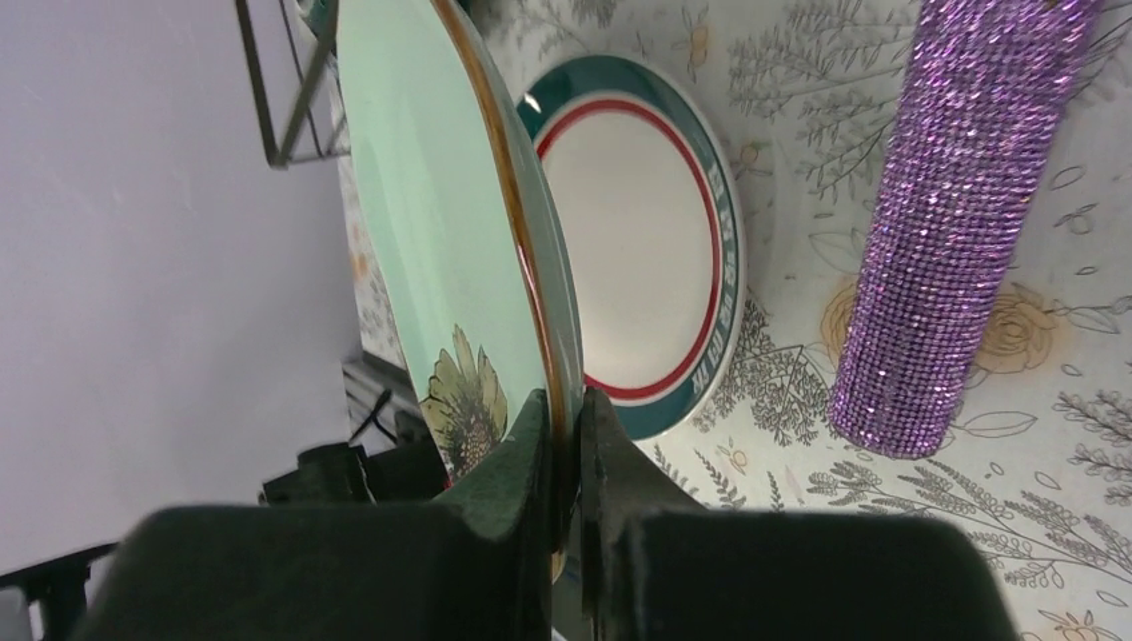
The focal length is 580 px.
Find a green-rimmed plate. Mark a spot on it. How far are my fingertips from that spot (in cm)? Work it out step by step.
Where the fingertips would meet: at (568, 398), depth ≈ 14.9 cm
Green-rimmed plate: at (638, 176), depth ≈ 29.4 cm
Forward = object depth - fingertip depth = 29.4 - 14.9 = 14.5 cm
Right of the fingertips ≈ 3.5 cm
Down from the fingertips ≈ -9.5 cm
Straight-line distance = √(forward² + right² + down²) = √(14.5² + 3.5² + (-9.5)²) = 17.7 cm
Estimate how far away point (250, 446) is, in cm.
73.6
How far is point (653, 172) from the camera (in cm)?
28.5
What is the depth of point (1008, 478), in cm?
18.8
